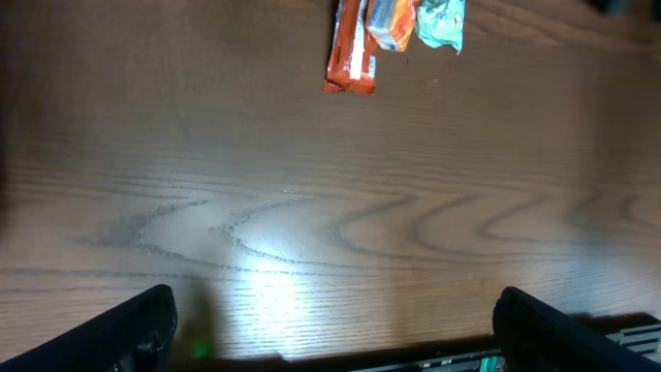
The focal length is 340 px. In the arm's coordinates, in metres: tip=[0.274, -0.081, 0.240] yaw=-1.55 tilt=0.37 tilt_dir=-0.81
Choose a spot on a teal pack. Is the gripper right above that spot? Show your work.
Teal pack: at (439, 24)
Where the gripper would land: (261, 168)
Offset right in the picture ~ 0.157 m
Offset up in the picture ~ 0.135 m
Picture right, in the arm's axes = (cos(yaw), sin(yaw)) = (cos(-1.55), sin(-1.55)) = (0.021, -1.000)
Picture up, in the arm's axes = (-sin(yaw), cos(yaw)) = (1.000, 0.021)
Move = offset right * picture right + offset up * picture up = 0.157 * (0.021, -1.000) + 0.135 * (1.000, 0.021) = (0.138, -0.154) m
Target = tip + move = (0.274, -0.081) + (0.138, -0.154) = (0.412, -0.235) m
Length of the move = sqrt(0.138**2 + (-0.154)**2) = 0.207 m
Lined up (within 0.02 m)? 0.207 >= 0.02, so no
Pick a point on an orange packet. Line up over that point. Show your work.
Orange packet: at (352, 62)
Where the gripper would land: (261, 168)
Offset right in the picture ~ 0.082 m
Offset up in the picture ~ 0.100 m
Picture right, in the arm's axes = (cos(yaw), sin(yaw)) = (cos(-1.55), sin(-1.55)) = (0.021, -1.000)
Picture up, in the arm's axes = (-sin(yaw), cos(yaw)) = (1.000, 0.021)
Move = offset right * picture right + offset up * picture up = 0.082 * (0.021, -1.000) + 0.100 * (1.000, 0.021) = (0.102, -0.080) m
Target = tip + move = (0.274, -0.081) + (0.102, -0.080) = (0.376, -0.161) m
Length of the move = sqrt(0.102**2 + (-0.080)**2) = 0.130 m
Lined up before moving (within 0.02 m)? 0.130 >= 0.02, so no
